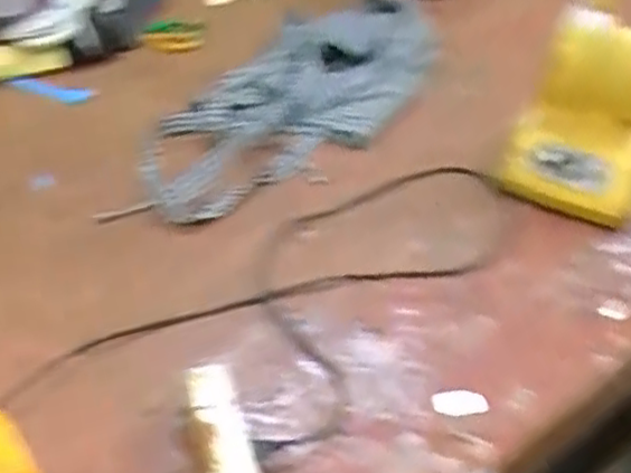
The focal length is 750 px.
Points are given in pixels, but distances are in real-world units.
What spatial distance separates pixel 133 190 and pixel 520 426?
21.31 inches

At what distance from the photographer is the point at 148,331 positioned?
79.7cm

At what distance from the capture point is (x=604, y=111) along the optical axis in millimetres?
1004

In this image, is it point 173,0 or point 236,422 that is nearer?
point 236,422

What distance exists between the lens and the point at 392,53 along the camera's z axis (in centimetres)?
121.2

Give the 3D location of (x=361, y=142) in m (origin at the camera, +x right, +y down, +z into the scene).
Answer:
(0.068, -0.138, 1.108)

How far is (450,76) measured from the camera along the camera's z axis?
3.862 feet

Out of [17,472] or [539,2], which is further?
[539,2]

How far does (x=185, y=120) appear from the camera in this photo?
1.096 m

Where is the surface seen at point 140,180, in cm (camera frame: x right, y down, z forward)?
(-22.2, -7.1, 95.0)

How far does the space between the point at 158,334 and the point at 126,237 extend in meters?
0.192

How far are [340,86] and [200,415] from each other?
630mm

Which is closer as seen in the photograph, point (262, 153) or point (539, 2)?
point (262, 153)

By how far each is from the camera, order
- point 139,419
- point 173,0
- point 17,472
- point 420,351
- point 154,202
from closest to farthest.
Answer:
point 17,472
point 139,419
point 420,351
point 154,202
point 173,0

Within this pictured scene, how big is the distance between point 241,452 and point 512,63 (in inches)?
30.62

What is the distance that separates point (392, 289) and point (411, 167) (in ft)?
0.943

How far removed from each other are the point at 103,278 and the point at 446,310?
43.3 cm

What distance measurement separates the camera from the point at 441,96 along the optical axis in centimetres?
116.1

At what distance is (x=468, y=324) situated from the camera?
887 millimetres

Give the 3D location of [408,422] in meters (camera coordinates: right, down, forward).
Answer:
(0.094, 0.188, 0.769)

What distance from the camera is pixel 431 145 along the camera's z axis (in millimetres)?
1131

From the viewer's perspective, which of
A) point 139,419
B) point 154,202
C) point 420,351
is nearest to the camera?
point 139,419

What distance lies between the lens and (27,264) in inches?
38.92
